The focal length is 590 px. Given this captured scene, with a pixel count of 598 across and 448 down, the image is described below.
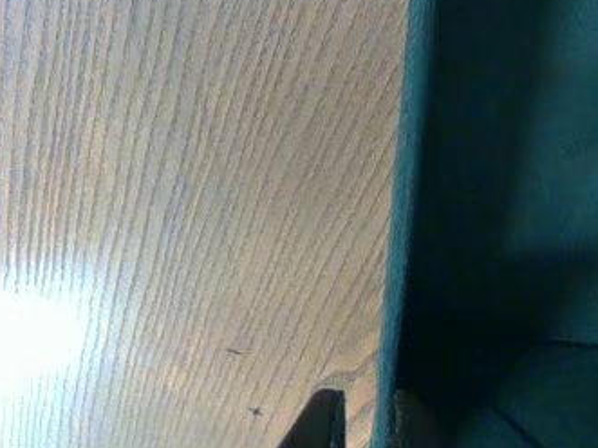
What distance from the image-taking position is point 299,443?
0.074 metres

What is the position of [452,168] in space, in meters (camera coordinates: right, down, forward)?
(0.045, -0.016, 0.166)

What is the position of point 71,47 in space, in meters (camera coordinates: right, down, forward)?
(-0.067, -0.052, 0.181)

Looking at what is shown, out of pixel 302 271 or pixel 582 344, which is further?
pixel 302 271

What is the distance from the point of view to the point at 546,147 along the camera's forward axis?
0.156m

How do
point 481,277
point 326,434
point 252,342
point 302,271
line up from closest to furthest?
point 326,434 → point 481,277 → point 302,271 → point 252,342

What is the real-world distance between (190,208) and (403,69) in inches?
3.52

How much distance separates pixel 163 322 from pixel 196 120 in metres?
0.098

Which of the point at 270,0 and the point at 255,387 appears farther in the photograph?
the point at 255,387

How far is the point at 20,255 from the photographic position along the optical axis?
0.793 feet

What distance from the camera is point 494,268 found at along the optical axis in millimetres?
180

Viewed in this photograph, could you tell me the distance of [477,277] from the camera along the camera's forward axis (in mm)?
183

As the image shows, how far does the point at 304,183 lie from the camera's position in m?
0.189

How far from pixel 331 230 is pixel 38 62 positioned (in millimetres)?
105

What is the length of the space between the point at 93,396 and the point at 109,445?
4.0 centimetres

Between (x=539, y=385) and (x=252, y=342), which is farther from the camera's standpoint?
(x=252, y=342)

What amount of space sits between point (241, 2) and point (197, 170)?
0.059m

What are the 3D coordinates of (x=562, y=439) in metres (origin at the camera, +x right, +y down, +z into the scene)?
(0.075, 0.061, 0.160)

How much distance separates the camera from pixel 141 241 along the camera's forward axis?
0.222 m

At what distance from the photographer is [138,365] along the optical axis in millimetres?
268

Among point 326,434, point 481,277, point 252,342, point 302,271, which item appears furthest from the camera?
point 252,342

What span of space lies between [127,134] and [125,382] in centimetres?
13.3

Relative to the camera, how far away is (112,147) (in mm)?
199
